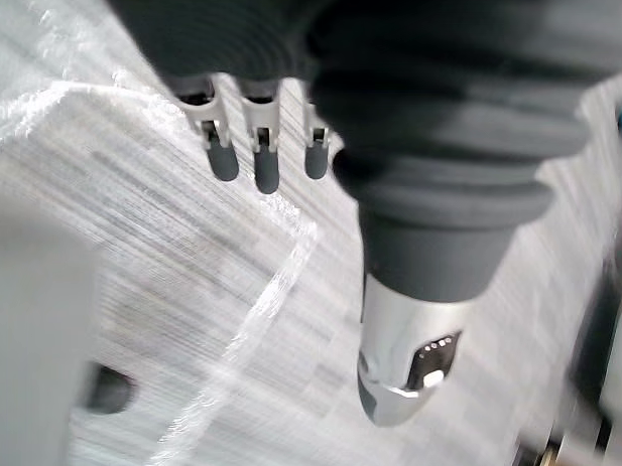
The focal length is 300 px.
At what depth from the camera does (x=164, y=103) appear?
511 millimetres

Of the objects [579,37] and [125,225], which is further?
[125,225]

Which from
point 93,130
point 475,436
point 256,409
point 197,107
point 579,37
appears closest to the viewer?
point 579,37

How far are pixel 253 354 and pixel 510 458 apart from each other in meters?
1.17

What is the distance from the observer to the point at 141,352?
491 millimetres

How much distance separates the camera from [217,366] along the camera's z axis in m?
0.55

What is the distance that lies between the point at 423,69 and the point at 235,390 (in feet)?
2.08

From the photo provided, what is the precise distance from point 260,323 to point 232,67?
55.8 cm

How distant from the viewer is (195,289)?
0.53 m

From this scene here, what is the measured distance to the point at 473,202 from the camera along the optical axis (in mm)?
64

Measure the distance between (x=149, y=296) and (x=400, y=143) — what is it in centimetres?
53.1

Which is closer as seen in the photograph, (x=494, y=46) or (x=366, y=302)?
(x=494, y=46)

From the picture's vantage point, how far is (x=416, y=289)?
0.08m

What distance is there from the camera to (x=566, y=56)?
50 millimetres

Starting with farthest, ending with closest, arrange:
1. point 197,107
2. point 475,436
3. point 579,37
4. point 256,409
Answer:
point 475,436, point 256,409, point 197,107, point 579,37

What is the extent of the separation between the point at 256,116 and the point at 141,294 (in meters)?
0.46

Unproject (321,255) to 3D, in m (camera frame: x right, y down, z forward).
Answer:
(0.020, 0.046, 0.657)

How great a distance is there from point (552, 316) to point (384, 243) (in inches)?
60.83

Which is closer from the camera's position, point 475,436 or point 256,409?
point 256,409

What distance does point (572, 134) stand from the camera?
0.198 feet

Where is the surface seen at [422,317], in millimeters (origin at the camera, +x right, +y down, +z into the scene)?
(30, 23, 80)

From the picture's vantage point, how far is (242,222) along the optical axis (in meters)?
0.57

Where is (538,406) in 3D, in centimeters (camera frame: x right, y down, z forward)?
(92.0, 70.1, 119.3)
